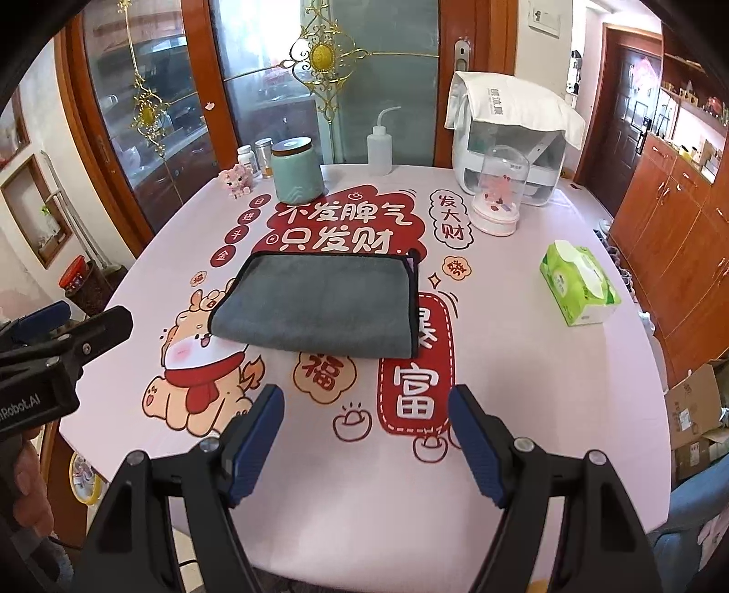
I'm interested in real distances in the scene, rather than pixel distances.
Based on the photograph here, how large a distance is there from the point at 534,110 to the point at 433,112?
30.7 centimetres

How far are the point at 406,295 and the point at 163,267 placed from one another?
52.5 cm

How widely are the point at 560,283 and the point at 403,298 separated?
0.263 m

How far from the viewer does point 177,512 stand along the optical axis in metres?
0.223

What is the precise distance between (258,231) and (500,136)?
559 millimetres

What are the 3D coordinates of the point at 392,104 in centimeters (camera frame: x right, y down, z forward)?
(7.3, -56.3, 59.2)

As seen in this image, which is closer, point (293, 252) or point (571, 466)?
point (571, 466)

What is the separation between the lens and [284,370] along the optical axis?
1.136 ft

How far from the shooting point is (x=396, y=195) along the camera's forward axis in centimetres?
58.7

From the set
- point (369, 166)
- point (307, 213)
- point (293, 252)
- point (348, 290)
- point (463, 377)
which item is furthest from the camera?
point (369, 166)

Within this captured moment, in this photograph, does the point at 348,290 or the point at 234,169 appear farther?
the point at 234,169

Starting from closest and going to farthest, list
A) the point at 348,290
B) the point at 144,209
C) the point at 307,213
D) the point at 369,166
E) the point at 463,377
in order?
the point at 463,377 → the point at 348,290 → the point at 307,213 → the point at 369,166 → the point at 144,209

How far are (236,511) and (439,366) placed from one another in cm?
30.9

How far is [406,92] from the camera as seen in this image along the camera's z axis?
21.99 inches

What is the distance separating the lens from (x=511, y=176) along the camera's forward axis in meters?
0.412

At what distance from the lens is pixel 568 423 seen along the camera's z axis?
0.272 meters

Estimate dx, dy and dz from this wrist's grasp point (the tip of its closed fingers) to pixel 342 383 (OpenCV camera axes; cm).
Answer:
(-2.9, 4.9, 20.3)

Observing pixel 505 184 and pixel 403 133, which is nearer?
pixel 505 184

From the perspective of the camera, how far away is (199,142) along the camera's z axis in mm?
1373

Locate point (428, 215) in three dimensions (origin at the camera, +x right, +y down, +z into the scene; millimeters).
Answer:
(128, -199, 533)

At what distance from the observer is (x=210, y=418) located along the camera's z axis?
0.305 metres

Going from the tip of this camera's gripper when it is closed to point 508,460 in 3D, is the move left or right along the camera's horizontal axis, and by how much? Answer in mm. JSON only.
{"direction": "right", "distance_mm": 43}

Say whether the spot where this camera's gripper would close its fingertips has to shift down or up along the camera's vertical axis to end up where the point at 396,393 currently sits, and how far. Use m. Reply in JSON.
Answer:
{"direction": "down", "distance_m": 0.059}

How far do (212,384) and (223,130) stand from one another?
75.8 centimetres

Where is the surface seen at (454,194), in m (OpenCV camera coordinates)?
(0.208, -0.282, 0.590)

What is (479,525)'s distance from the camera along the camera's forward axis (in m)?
0.219

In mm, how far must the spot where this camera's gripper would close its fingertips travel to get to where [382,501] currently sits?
201
